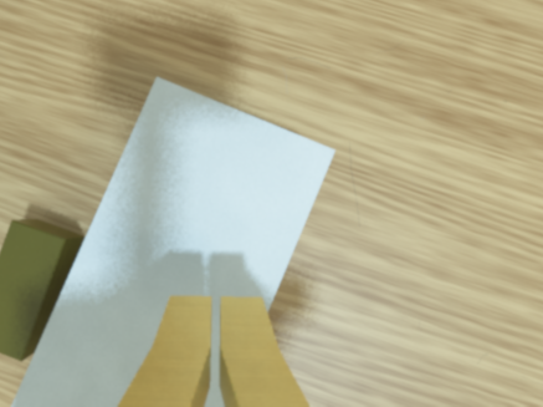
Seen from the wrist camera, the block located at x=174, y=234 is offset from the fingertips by 0.012 metres left.
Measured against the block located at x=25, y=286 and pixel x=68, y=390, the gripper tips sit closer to pixel x=68, y=390.
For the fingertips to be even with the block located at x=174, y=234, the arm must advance 0.029 metres.
